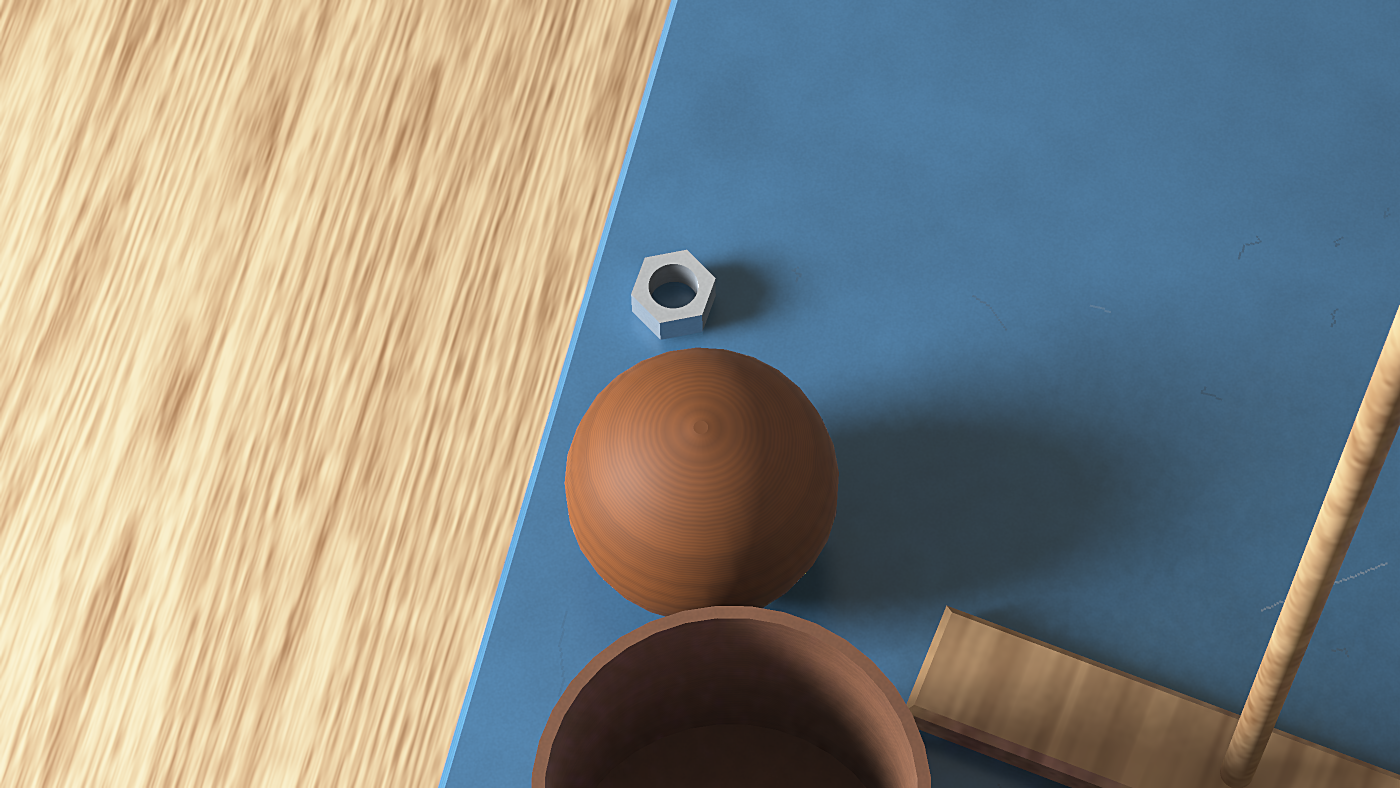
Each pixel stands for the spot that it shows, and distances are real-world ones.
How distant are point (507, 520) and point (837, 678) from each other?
0.97m

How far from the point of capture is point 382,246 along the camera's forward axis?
1.83 metres

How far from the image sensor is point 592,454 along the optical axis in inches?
32.84

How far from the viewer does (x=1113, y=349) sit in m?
0.91

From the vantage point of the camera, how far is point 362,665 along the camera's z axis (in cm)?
173.2

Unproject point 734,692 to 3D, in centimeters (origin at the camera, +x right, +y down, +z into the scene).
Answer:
(0.8, 7.1, 83.8)

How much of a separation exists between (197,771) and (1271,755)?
95.0 cm

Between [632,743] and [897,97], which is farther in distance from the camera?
[897,97]

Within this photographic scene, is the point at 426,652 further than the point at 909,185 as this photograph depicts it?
Yes

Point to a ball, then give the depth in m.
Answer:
(701, 482), 0.820 m

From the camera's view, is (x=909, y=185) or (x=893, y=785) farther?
(x=909, y=185)

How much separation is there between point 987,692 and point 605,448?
0.11 metres

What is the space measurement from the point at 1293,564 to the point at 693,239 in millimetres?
177

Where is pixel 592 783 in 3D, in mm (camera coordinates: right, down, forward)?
(-26, 94, 847)

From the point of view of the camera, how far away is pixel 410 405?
1792 millimetres

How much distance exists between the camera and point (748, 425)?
82.5cm

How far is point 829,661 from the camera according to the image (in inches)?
31.49

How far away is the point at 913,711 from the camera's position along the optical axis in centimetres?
85.2
